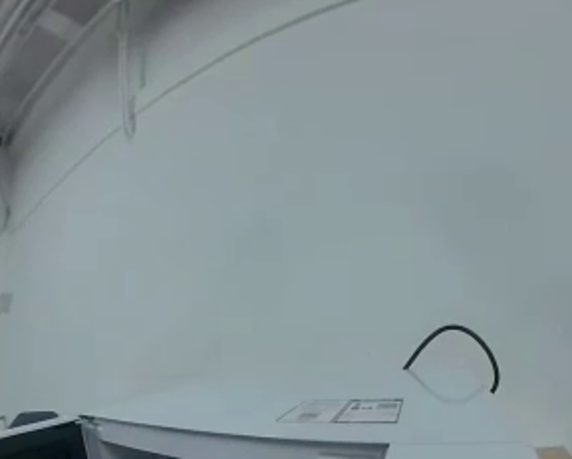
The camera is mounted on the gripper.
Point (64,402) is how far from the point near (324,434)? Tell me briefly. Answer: About 158.0 cm, straight-line.
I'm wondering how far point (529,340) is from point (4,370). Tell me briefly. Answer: About 278.7 cm, straight-line.
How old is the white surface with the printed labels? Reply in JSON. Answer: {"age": null, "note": "can't be told from the photo"}
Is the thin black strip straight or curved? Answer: It is curved into an arch.
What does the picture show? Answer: A tilted view of a large pale wall, with a white surface bearing printed labels and a black curved strip near the bottom.
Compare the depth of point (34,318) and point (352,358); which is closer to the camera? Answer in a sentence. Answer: Point (352,358) is nearer the lens.
